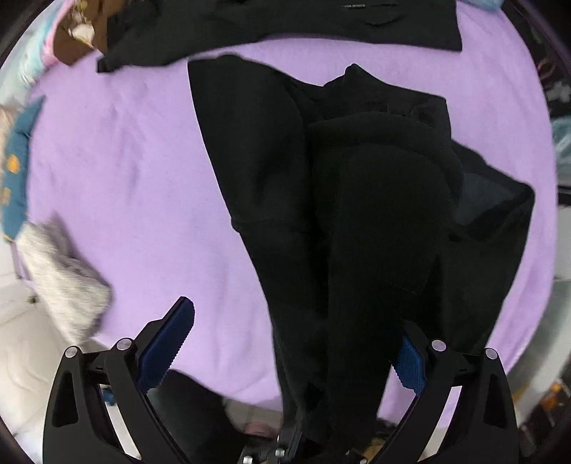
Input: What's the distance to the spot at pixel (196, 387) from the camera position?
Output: 35.9 centimeters
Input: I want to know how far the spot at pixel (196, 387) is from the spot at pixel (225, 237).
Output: 32.9 centimeters
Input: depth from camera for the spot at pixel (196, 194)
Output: 30.0 centimeters
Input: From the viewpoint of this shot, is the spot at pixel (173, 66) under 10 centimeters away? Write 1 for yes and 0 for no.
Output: 0
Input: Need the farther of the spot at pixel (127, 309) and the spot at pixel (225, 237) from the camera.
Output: The spot at pixel (127, 309)
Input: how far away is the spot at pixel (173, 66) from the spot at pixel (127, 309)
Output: 49.4 centimeters
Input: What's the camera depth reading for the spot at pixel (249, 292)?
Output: 31.0 centimeters
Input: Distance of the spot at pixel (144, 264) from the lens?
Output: 34.1 centimeters
